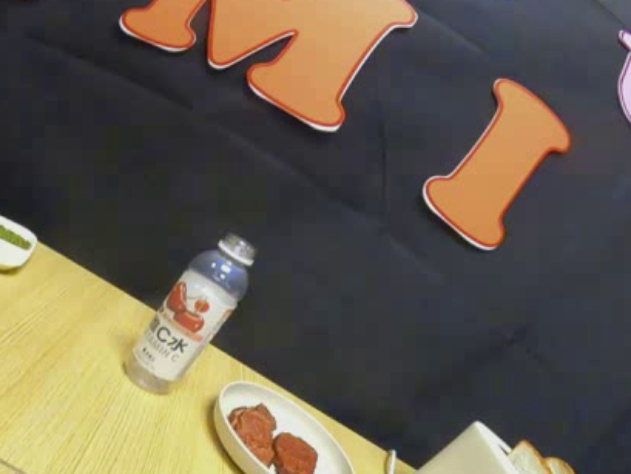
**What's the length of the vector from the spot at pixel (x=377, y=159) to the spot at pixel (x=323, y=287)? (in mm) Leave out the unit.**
237

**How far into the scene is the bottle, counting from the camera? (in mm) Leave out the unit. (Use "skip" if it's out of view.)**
455

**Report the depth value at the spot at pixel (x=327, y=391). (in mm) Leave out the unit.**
791

